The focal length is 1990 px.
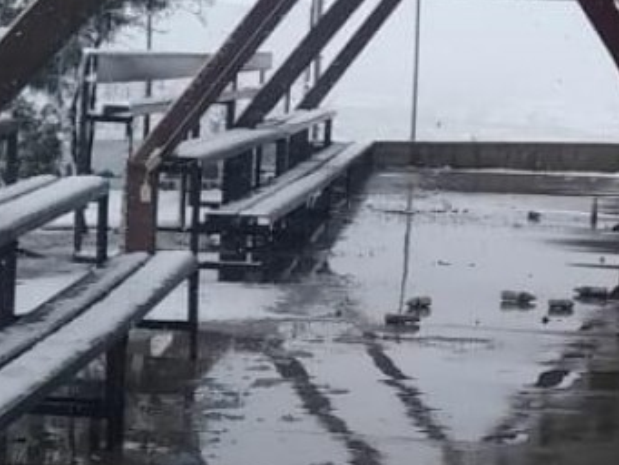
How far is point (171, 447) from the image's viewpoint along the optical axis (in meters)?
7.80

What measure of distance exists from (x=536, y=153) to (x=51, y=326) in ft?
63.4

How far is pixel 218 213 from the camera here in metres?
12.2

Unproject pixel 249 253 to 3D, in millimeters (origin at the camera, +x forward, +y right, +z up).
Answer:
(13690, -412, -144)

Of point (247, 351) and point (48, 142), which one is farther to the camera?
point (48, 142)

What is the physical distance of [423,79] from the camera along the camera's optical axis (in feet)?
134

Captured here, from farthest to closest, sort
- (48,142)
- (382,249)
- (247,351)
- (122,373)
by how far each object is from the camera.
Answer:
(48,142)
(382,249)
(247,351)
(122,373)

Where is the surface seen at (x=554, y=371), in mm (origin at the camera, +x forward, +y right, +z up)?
(10002, 1232, -698)

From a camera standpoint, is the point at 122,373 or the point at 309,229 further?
the point at 309,229

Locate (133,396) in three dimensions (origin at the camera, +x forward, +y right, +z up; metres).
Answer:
(8.74, -0.78, -0.72)

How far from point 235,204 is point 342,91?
29.4 metres

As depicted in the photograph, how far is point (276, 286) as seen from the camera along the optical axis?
12761 mm

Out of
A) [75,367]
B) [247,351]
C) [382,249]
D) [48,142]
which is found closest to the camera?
[75,367]

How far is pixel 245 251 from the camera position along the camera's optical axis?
13487 millimetres

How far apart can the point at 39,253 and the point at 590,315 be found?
3.87m

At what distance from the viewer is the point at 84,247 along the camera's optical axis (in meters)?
14.5

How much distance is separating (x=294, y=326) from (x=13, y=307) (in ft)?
7.72

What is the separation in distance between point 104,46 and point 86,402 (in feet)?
52.5

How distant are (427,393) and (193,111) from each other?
2.53 meters

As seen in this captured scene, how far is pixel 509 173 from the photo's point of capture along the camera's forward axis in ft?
81.7

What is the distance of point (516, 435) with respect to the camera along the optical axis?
8.35 meters

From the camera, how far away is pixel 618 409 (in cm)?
900

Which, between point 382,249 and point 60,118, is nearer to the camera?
point 382,249
